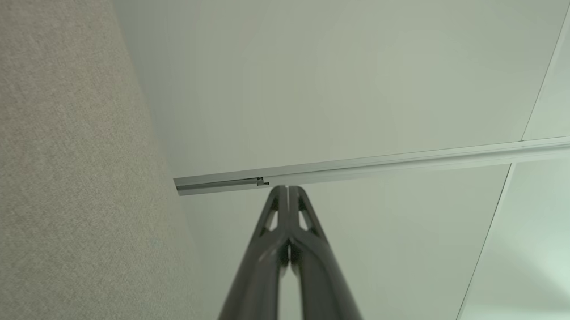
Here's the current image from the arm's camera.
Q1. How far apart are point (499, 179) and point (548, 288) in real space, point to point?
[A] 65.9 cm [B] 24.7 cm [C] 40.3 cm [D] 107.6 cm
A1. A

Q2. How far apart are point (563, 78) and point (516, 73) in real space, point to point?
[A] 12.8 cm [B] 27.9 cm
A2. A

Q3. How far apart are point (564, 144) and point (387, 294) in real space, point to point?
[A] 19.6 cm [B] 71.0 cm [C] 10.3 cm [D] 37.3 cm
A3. B

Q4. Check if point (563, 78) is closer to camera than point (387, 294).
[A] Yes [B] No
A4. A

